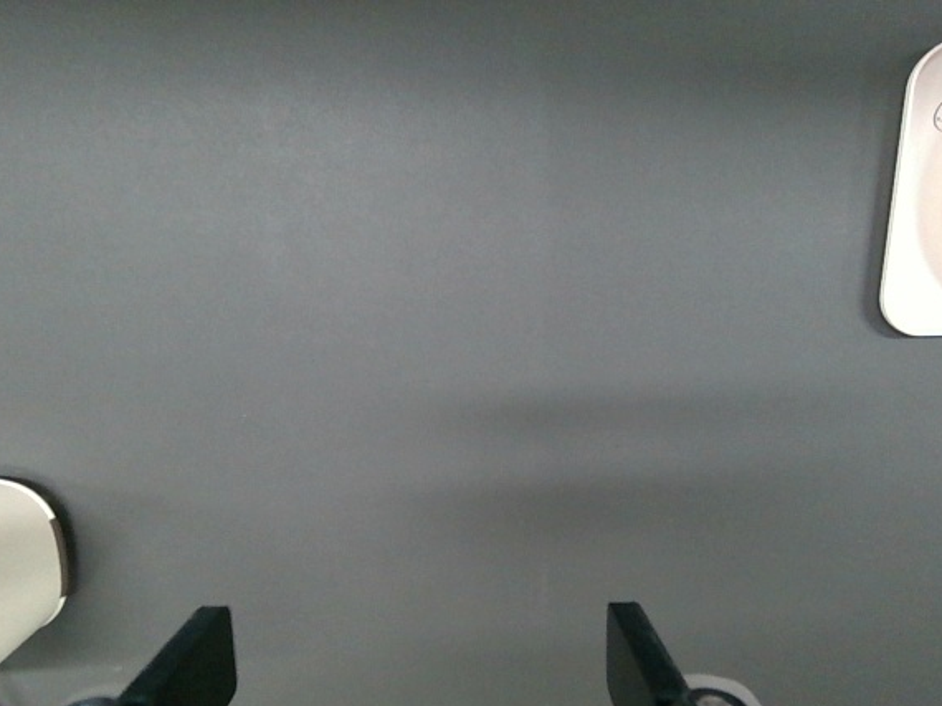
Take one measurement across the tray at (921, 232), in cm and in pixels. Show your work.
Real size ≈ 21.8 cm
Edge pixels: (932, 48), (932, 336)
Apparent size = 336 − 48 = 288 px
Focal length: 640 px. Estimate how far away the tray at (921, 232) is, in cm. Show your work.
Depth = focal length × real size / apparent size = 640 × 21.8 / 288 = 48.4 cm
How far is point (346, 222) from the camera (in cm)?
49.4
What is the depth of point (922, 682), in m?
0.601
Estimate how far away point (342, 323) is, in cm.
51.1
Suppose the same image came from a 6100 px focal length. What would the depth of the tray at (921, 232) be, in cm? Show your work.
Depth = focal length × real size / apparent size = 6100 × 21.8 / 288 = 461.7 cm
